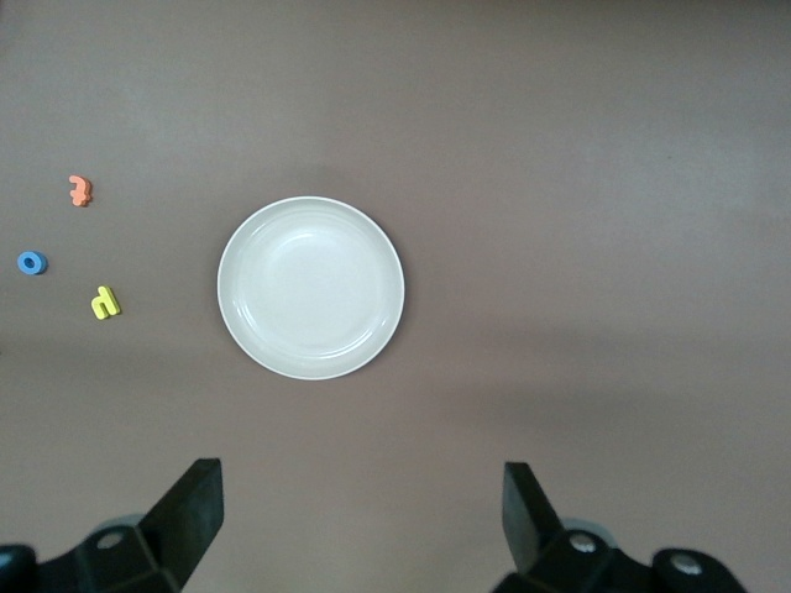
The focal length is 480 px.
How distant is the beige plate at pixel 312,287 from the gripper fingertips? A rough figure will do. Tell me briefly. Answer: 38 cm away.
